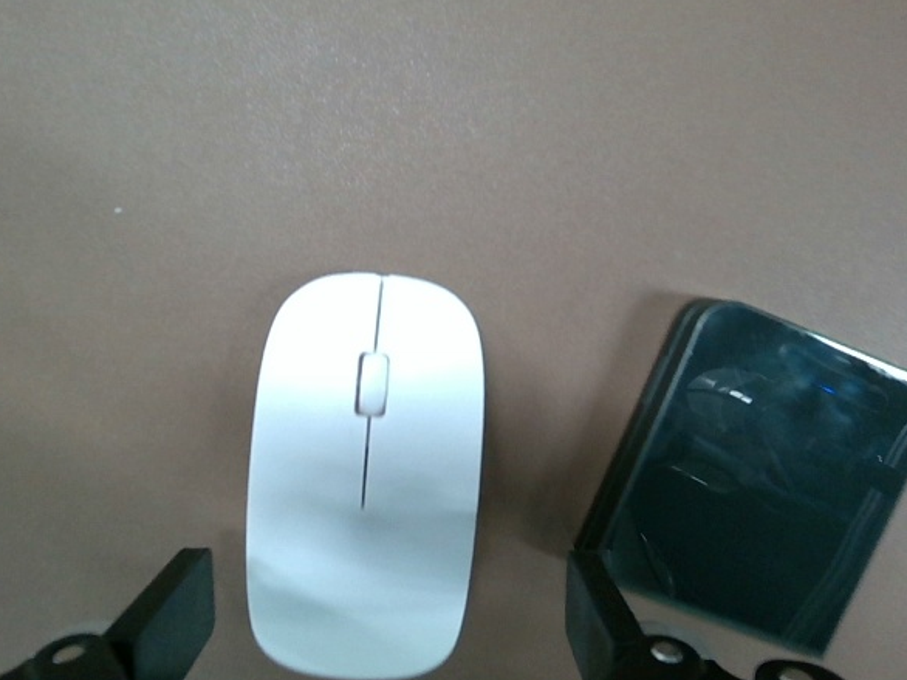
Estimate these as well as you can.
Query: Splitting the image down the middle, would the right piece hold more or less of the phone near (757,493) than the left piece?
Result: more
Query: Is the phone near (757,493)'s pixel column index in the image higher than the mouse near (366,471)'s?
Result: yes
